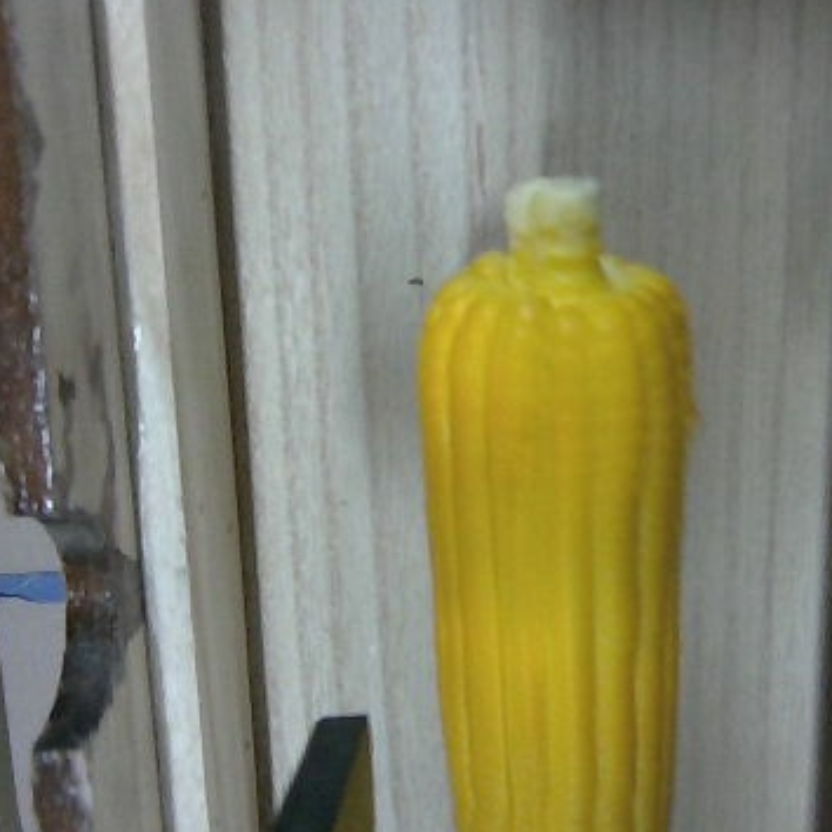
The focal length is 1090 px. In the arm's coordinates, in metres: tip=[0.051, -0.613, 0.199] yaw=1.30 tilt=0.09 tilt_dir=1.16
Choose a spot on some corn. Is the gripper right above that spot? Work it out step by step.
Corn: at (555, 341)
Spot straight below the gripper: (567, 637)
Offset right in the image ~ -0.001 m
Offset up in the image ~ 0.058 m
Image right, in the arm's axes = (cos(yaw), sin(yaw)) = (cos(1.30), sin(1.30)) = (0.267, 0.964)
Image up, in the arm's axes = (-sin(yaw), cos(yaw)) = (-0.964, 0.267)
Move = offset right * image right + offset up * image up = -0.001 * (0.267, 0.964) + 0.058 * (-0.964, 0.267) = (-0.056, 0.015) m
New position = tip + move = (0.051, -0.613) + (-0.056, 0.015) = (-0.005, -0.598) m
Length of the move = sqrt((-0.056)**2 + 0.015**2) = 0.058 m
Lined up (within 0.02 m)? 0.058 >= 0.02, so no
